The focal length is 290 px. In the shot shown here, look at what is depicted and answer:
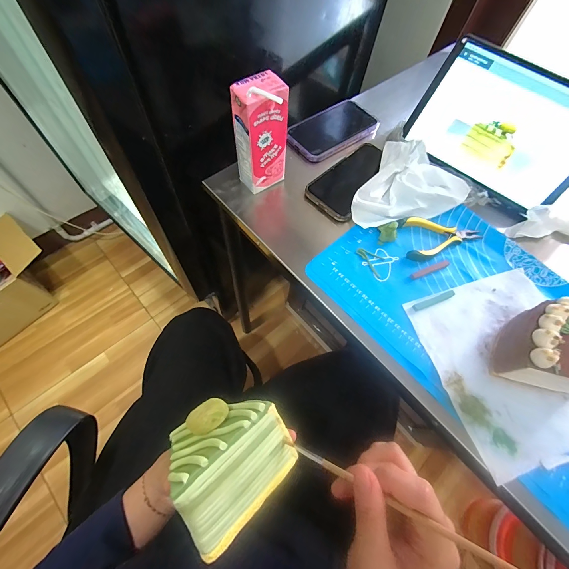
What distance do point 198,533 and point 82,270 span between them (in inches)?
48.95

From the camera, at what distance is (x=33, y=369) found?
96.5 cm

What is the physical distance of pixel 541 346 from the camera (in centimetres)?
27.7

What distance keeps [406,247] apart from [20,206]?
1235 millimetres

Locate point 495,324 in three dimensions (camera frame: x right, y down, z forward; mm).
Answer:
(257, 49, 350)

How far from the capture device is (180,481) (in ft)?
0.59

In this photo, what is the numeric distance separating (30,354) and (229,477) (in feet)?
3.77

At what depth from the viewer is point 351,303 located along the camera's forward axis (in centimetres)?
35.1

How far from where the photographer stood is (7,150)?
867 millimetres

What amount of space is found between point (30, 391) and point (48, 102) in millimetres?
873

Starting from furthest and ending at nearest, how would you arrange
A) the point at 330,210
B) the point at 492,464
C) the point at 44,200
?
the point at 44,200 > the point at 330,210 > the point at 492,464

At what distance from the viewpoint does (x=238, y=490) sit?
19.8 centimetres

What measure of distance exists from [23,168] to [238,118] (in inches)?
38.95

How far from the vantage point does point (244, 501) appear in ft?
0.65

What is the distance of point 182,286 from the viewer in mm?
734

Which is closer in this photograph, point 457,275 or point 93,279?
point 457,275

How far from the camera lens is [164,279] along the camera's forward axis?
45.42 inches

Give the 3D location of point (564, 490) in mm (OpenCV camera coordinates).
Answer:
(275, 202, 283)

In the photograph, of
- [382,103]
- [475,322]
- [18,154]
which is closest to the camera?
[475,322]

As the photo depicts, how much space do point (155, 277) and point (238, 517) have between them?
3.595 ft

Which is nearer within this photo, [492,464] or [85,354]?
[492,464]

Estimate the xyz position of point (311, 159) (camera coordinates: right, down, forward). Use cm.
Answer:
(4.3, -19.5, 44.9)

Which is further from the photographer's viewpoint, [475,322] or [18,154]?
[18,154]
